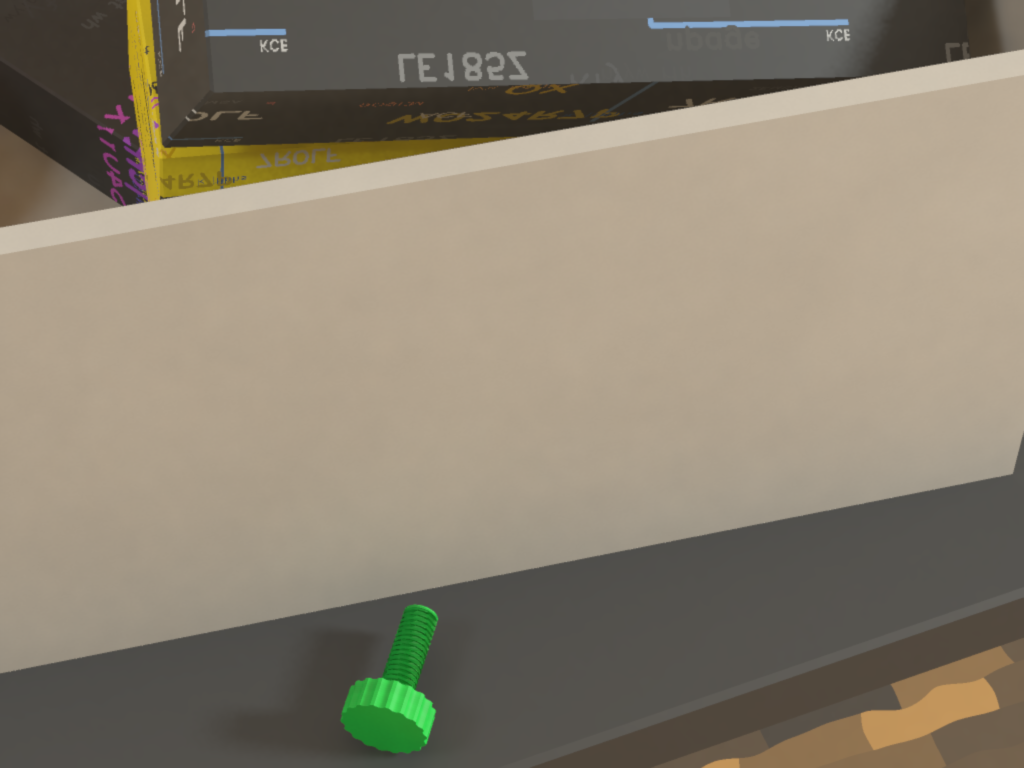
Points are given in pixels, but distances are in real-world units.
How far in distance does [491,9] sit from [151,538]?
0.555 ft

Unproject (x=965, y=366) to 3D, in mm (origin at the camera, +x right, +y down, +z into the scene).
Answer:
(123, -5, 675)

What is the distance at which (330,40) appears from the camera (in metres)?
0.58

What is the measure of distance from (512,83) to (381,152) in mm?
82

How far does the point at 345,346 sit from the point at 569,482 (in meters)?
0.10

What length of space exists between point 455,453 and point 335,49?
0.408 feet

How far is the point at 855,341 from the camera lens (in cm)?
65.5

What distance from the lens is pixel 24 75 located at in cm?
77.3

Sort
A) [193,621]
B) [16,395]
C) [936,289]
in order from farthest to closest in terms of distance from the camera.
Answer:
1. [193,621]
2. [936,289]
3. [16,395]

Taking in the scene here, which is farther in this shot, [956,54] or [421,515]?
[421,515]

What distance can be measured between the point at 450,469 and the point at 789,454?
0.323 feet

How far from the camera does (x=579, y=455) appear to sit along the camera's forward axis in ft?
2.19

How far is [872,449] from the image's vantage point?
2.287ft

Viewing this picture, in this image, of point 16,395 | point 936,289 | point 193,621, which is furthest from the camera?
point 193,621

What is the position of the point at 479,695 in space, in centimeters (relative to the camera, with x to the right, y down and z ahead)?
(-0.9, 8.5, 68.1)

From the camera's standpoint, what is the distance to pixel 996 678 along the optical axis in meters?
1.63

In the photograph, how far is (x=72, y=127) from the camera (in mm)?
774

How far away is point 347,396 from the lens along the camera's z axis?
0.62m

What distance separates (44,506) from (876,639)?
0.23 metres

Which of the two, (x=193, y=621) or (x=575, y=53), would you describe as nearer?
(x=575, y=53)

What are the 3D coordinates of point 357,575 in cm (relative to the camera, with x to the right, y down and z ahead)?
(-4.3, 5.3, 68.8)

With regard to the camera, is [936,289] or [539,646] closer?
[936,289]

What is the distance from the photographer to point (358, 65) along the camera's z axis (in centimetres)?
58.1
